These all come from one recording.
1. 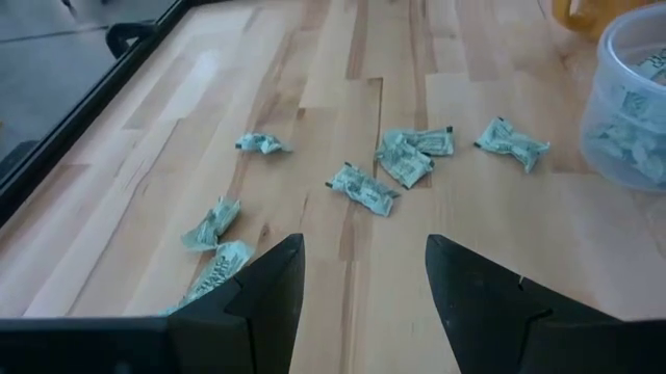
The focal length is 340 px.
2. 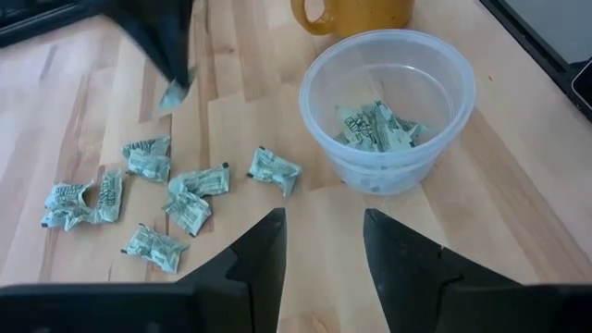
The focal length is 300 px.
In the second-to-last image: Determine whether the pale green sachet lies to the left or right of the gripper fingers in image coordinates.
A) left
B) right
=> B
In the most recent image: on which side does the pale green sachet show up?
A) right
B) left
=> B
